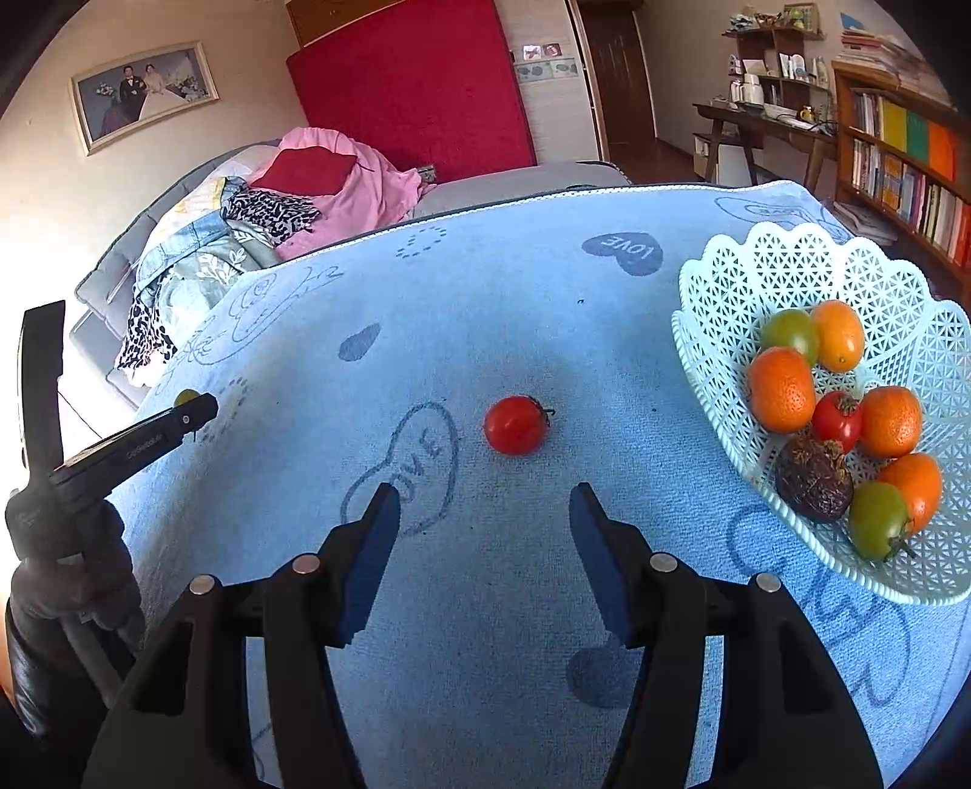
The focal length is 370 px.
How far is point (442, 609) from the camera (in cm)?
13.1
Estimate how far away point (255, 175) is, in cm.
130.6
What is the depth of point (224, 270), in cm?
78.4
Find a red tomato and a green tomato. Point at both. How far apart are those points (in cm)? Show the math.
Red tomato: at (514, 425), depth: about 15.8 cm
Green tomato: at (184, 398), depth: about 20.2 cm
Offset in the image plane: about 22.3 cm
Depth offset = 20.2 - 15.8 = 4.4 cm
Total distance = sqrt(offset in the image plane^2 + depth offset^2) = sqrt(22.3^2 + 4.4^2) = 22.7 cm
